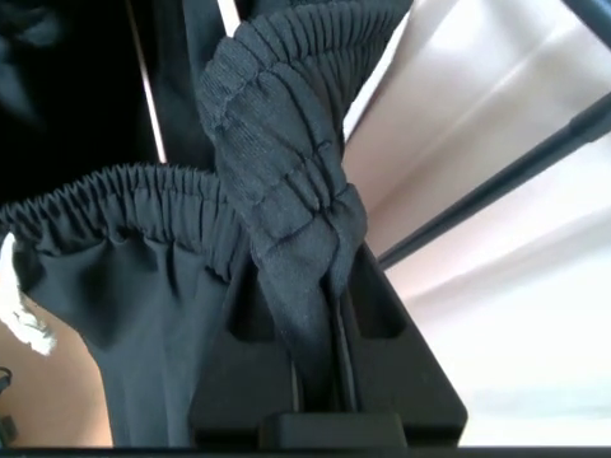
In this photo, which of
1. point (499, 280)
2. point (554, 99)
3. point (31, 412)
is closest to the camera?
point (554, 99)

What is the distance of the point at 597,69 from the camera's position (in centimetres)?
49.5

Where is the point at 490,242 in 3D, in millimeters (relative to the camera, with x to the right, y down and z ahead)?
(306, 22, 709)

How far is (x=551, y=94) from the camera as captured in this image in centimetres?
54.1

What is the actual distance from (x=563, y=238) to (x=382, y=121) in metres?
0.33

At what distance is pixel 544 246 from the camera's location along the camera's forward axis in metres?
0.64

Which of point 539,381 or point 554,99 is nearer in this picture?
point 554,99

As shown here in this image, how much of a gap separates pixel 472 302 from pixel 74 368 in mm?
998

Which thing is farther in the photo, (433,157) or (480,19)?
(433,157)

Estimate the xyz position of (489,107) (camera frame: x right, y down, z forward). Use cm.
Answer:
(26.4, -17.6, 61.5)

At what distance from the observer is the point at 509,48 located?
55.5cm

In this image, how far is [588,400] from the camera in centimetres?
70.2

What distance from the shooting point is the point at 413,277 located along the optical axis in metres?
0.89

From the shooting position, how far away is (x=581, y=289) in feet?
2.05

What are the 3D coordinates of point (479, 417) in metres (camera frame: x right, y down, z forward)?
(0.377, 0.413, 0.925)

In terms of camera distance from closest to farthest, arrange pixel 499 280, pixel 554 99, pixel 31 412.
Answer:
pixel 554 99, pixel 499 280, pixel 31 412

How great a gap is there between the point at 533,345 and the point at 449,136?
38.5 cm

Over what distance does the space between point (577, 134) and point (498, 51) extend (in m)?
0.33

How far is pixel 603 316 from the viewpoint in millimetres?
618

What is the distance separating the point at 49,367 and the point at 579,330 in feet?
3.84

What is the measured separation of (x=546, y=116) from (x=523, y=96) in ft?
0.14

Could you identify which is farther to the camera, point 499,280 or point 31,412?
point 31,412

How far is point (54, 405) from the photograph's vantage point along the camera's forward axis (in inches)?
38.97
